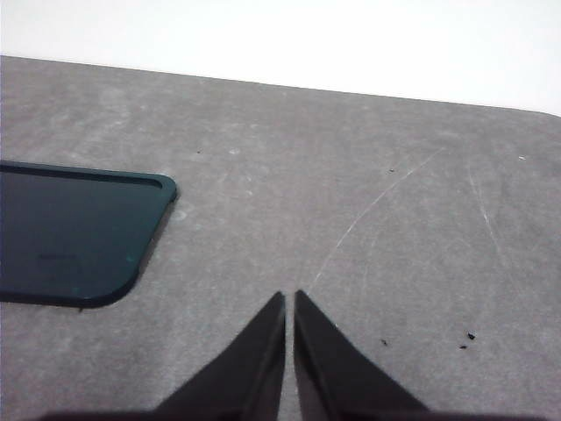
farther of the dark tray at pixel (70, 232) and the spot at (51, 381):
dark tray at pixel (70, 232)
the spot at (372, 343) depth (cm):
25.4
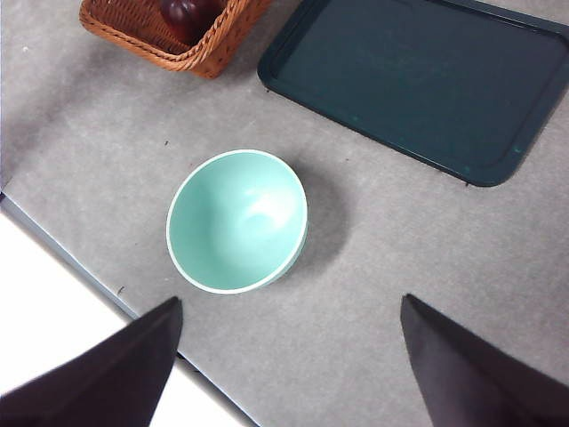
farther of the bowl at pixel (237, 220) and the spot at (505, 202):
bowl at pixel (237, 220)
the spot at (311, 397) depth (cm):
31.3
